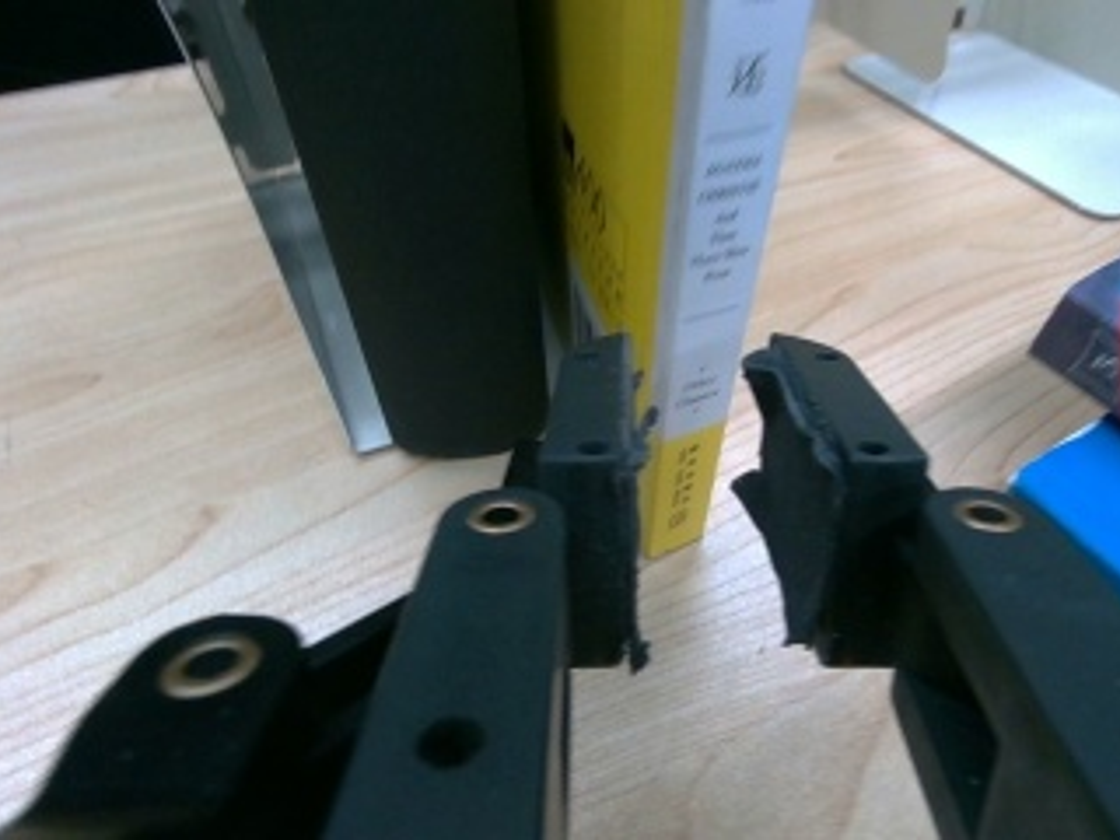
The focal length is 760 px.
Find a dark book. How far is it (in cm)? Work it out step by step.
Location: (407, 211)
Opposite edges: (326, 235), (536, 197)
Size in the image = √((536 - 326)² + (235 - 197)²) = 213 px
Physical size ≈ 3.7 cm
Distance from the camera = focal length × physical size / size in the image = 760 × 3.7 / 213 = 13.2 cm
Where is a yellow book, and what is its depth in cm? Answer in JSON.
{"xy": [652, 264], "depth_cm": 10.7}
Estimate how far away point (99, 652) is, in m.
0.145
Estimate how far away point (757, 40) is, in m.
0.085
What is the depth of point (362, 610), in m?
0.152
